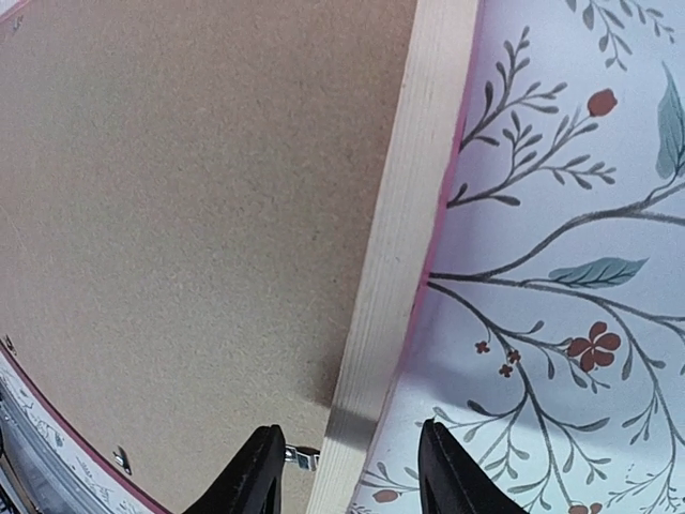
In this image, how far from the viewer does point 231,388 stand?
0.128 metres

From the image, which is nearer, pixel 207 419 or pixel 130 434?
pixel 207 419

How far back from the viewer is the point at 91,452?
0.619 feet

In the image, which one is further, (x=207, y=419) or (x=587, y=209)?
(x=207, y=419)

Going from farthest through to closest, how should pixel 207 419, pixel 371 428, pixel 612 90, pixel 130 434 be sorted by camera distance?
pixel 130 434
pixel 207 419
pixel 371 428
pixel 612 90

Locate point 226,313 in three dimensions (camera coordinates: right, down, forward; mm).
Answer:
(-41, 20, 122)

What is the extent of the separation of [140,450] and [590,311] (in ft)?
0.720

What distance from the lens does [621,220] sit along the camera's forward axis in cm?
7.9

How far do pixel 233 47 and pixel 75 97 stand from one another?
0.340 feet

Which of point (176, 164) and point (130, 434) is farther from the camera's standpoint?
point (130, 434)

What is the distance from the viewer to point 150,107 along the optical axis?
11.9 cm

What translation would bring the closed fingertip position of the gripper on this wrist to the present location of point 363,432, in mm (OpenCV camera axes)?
(4, 1, 7)

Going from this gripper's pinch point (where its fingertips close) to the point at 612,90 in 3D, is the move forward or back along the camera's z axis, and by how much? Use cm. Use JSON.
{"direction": "back", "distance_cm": 2.0}

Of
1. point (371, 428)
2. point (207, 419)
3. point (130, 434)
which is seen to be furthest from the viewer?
point (130, 434)

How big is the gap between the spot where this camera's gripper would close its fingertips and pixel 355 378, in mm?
19

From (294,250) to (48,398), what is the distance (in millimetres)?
265

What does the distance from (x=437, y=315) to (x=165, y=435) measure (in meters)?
0.144

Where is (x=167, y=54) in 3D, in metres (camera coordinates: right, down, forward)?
(-0.067, -0.076, 0.113)

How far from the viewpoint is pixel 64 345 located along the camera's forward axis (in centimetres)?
17.4

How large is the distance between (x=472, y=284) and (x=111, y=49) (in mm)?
174

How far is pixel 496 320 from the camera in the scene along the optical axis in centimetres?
9.6

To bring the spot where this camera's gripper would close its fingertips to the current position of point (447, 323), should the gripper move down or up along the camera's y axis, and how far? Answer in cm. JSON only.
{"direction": "up", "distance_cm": 3.2}

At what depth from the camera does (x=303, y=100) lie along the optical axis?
9.9 centimetres

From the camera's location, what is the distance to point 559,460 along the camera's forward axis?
95 millimetres

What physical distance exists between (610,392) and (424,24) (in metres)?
0.117

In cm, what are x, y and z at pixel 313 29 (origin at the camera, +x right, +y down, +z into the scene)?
(-0.9, -6.7, 9.4)

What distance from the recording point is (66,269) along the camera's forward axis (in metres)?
0.157
